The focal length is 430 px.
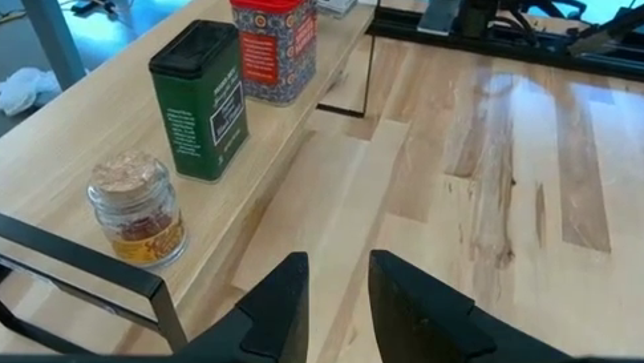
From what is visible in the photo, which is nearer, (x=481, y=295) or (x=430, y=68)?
(x=481, y=295)

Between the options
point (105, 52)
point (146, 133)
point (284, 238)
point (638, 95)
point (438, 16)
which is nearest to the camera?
point (146, 133)

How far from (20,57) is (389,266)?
2615mm

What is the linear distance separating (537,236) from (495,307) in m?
0.108

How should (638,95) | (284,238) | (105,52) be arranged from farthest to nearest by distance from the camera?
(105,52) → (638,95) → (284,238)

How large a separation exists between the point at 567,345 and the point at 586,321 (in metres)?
0.034

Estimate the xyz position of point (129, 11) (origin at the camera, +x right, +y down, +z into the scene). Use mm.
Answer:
(-1172, -1033, 2558)

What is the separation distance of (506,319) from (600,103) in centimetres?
42.1

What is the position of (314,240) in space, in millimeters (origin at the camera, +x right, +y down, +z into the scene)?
(-9, 59, 434)

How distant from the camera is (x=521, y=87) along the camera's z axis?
66.8 centimetres

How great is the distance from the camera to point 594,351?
0.368m

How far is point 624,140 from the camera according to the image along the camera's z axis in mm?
584

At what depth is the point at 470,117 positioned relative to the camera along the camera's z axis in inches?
23.75

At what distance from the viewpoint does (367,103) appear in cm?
61.6

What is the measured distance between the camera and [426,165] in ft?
1.722

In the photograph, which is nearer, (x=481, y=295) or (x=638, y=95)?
(x=481, y=295)

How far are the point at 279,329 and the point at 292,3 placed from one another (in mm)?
270

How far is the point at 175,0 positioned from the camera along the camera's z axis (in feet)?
8.832

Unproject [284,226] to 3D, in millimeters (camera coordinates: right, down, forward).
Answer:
(-39, 47, 445)

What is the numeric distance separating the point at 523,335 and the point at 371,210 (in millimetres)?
404

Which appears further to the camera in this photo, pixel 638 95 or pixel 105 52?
pixel 105 52

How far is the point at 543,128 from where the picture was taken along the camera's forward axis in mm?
594

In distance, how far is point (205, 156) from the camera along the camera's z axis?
0.261 metres
